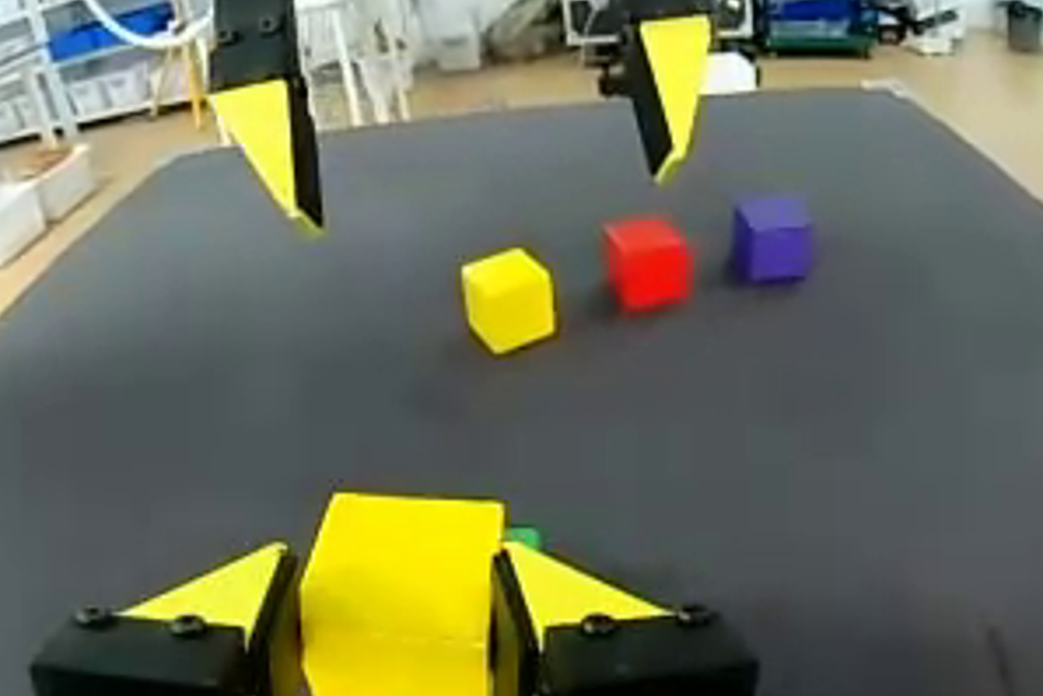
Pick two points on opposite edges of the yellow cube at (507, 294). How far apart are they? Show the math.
True span: about 4.0 cm
Endpoints: (497, 257), (522, 345)
Span in pixels = sqrt((522 - 497)^2 + (345 - 257)^2) = 91 px
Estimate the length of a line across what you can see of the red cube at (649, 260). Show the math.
True span: about 4.0 cm
Endpoints: (642, 218), (657, 304)
Span in pixels = sqrt((657 - 642)^2 + (304 - 218)^2) = 87 px
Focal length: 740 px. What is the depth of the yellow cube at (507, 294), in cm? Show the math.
Depth = focal length * true span / span in pixels = 740 * 4.0 / 91 = 32.5 cm
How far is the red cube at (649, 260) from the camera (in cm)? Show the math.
Depth = focal length * true span / span in pixels = 740 * 4.0 / 87 = 34.0 cm
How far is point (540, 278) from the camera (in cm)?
31.4
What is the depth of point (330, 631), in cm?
10.1
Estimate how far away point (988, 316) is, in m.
0.268
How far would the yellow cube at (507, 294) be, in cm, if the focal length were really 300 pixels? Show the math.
Depth = focal length * true span / span in pixels = 300 * 4.0 / 91 = 13.2 cm
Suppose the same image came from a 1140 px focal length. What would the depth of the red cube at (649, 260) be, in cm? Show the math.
Depth = focal length * true span / span in pixels = 1140 * 4.0 / 87 = 52.4 cm
